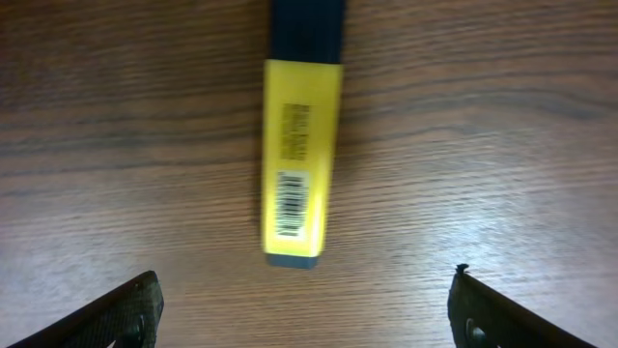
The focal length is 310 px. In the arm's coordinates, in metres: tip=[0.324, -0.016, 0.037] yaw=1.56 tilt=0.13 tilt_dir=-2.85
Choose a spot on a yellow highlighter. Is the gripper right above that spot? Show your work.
Yellow highlighter: pixel (303, 64)
Where the gripper would land: (309, 236)
Error right in the image ≈ -0.002 m
Error up in the image ≈ 0.064 m
Image right, in the arm's axes = (cos(yaw), sin(yaw)) = (cos(1.56), sin(1.56)) = (0.011, 1.000)
Image up, in the arm's axes = (-sin(yaw), cos(yaw)) = (-1.000, 0.011)
Move = error right × image right + error up × image up = -0.002 × (0.011, 1.000) + 0.064 × (-1.000, 0.011) = (-0.064, -0.001) m
Target = tip + move = (0.324, -0.016) + (-0.064, -0.001) = (0.260, -0.017) m
Length of the move = √((-0.064)² + (-0.001)²) = 0.064 m
Lined up (within 0.02 m)? 0.064 ≥ 0.02, so no
